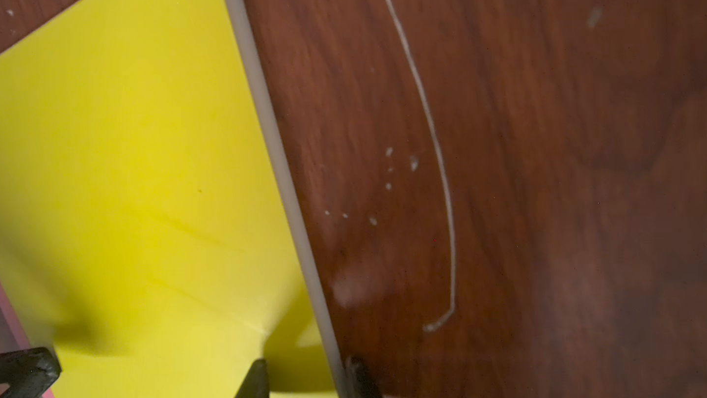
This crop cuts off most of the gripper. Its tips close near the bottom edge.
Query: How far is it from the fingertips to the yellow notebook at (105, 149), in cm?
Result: 8.8 cm
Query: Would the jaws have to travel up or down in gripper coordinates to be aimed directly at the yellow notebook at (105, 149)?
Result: up
